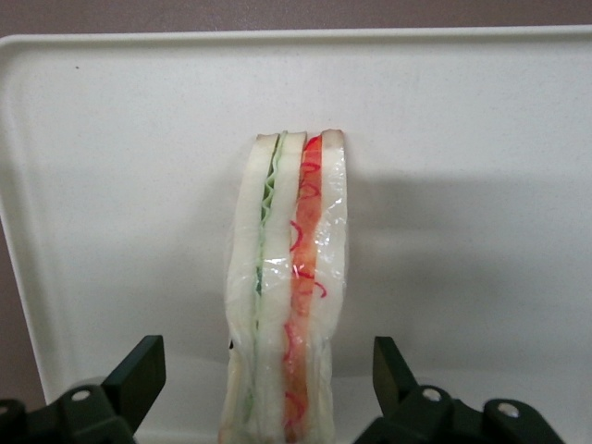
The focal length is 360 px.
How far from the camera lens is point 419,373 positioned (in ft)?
0.754

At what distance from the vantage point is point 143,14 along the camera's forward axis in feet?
0.603

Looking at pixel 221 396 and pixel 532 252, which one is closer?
pixel 532 252

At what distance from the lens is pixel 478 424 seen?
9.8cm

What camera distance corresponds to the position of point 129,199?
0.693 feet

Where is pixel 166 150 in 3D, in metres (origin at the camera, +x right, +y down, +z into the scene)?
(-0.075, -0.043, 0.202)

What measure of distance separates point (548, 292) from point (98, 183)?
0.893ft

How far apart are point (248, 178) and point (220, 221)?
0.193 ft

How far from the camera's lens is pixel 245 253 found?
139mm

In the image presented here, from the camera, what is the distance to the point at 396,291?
215 mm

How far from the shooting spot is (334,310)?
0.431ft

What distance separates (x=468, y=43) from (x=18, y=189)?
26.2cm

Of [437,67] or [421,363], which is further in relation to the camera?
[421,363]

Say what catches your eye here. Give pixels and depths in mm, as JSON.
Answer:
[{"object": "sandwich", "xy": [289, 297], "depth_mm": 130}, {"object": "tray", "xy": [481, 184], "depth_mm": 195}]

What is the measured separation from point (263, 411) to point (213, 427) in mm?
157

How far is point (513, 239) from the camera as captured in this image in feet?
0.662

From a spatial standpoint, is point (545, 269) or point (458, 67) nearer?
point (458, 67)

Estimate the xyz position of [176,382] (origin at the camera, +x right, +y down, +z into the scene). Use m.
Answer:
(-0.084, 0.107, 0.245)
